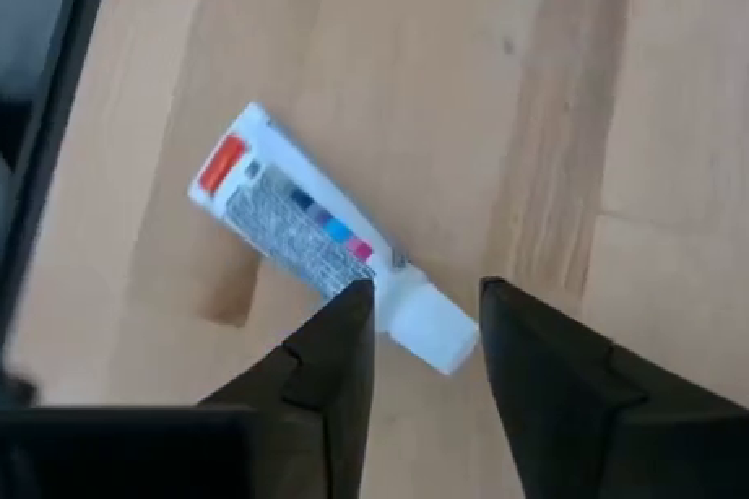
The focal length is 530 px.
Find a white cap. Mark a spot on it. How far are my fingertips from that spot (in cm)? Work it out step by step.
Where the fingertips would meet: at (425, 298), depth ≈ 10.9 cm
White cap: at (434, 330), depth ≈ 13.2 cm
Forward = object depth − fingertip depth = 13.2 − 10.9 = 2.3 cm
Right of the fingertips ≈ 0.5 cm
Down from the fingertips ≈ 1.2 cm
Total distance = √(forward² + right² + down²) = √(2.3² + 0.5² + 1.2²) = 2.6 cm
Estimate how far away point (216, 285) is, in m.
0.17
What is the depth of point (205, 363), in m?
0.16
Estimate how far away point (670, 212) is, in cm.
13.3
